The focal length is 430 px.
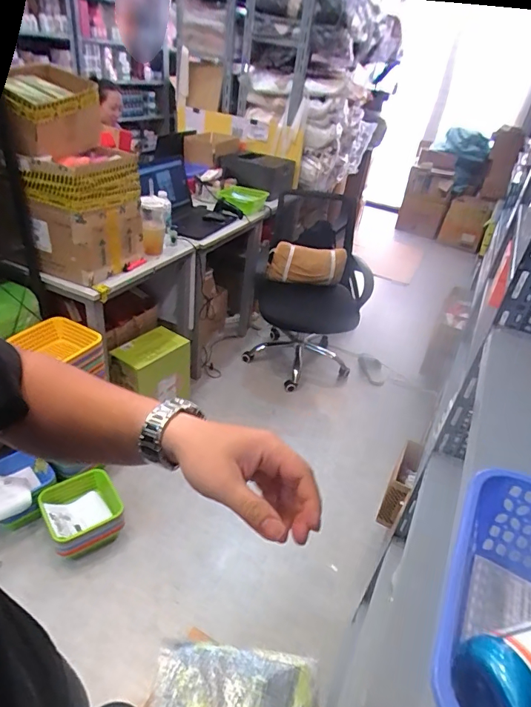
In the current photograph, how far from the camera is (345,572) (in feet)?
4.81

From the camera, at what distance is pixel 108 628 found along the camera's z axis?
126.3cm

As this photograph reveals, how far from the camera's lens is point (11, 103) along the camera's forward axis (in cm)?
117.1

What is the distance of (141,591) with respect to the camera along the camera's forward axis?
1.34 metres

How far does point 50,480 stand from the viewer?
1466 mm

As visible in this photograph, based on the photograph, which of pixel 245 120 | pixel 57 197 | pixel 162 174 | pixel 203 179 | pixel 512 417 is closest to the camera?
pixel 512 417

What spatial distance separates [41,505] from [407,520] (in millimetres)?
1116

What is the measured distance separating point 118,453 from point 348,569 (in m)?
1.31

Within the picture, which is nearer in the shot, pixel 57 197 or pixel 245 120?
pixel 57 197

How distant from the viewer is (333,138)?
2.43 m

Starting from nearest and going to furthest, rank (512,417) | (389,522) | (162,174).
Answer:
(512,417) < (389,522) < (162,174)

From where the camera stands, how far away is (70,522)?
1.39 meters

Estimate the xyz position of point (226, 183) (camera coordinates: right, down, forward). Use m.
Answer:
(-0.200, -0.874, 2.229)

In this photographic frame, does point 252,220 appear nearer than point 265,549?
No

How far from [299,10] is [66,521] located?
2.37m

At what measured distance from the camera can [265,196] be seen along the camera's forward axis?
223.0 centimetres

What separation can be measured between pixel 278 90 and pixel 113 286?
154.5cm

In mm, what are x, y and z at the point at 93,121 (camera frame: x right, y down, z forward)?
(-547, -741, 1384)

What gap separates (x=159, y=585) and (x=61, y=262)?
41.83 inches

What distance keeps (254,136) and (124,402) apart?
2.55 meters

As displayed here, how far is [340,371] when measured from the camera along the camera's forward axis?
89.51 inches

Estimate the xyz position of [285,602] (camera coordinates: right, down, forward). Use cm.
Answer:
(6.3, 79.6, 139.0)

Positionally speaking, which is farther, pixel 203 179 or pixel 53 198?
pixel 203 179
